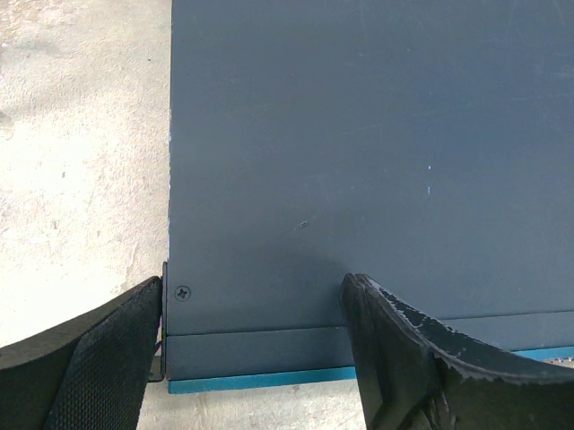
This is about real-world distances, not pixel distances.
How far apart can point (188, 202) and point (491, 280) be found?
13.4cm

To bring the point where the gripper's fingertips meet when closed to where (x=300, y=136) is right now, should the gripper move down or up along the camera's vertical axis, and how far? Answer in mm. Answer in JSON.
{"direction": "up", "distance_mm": 58}

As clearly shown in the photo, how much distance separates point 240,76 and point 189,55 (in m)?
0.022

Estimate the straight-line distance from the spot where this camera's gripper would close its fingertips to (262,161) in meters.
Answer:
0.047

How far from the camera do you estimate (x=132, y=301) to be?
110mm

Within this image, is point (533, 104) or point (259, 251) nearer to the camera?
point (259, 251)

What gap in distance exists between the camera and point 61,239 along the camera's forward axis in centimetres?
16.9

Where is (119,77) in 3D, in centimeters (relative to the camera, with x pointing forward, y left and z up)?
(18.8, 8.2, 6.8)

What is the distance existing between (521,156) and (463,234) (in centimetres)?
5.4

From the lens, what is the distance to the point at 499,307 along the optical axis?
0.169 metres

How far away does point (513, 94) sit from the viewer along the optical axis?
7.59 inches

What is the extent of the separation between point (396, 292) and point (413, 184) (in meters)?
0.048

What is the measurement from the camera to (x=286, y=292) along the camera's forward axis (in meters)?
0.148

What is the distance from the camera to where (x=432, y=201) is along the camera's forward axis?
6.70 inches

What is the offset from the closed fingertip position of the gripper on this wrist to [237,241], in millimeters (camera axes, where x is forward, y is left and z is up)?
(-2, 9, 16)

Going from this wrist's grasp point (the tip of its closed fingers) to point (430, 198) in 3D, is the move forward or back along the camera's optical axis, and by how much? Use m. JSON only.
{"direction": "forward", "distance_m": 0.022}

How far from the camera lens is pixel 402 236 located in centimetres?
16.3

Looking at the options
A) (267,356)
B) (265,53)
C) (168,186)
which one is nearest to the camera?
(267,356)

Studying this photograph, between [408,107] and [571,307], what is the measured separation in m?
0.120

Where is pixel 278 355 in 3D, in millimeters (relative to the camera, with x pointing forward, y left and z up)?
(143, 3, -52)

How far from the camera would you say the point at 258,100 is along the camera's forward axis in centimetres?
15.9

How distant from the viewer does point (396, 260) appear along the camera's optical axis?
0.528ft

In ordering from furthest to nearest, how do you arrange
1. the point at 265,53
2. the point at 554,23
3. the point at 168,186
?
the point at 554,23
the point at 168,186
the point at 265,53

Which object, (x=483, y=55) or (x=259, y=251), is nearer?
(x=259, y=251)

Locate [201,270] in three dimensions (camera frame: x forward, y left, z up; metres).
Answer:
(0.141, 0.032, -0.020)

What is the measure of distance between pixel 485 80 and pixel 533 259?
0.292 feet

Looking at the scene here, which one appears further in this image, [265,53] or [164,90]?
[164,90]
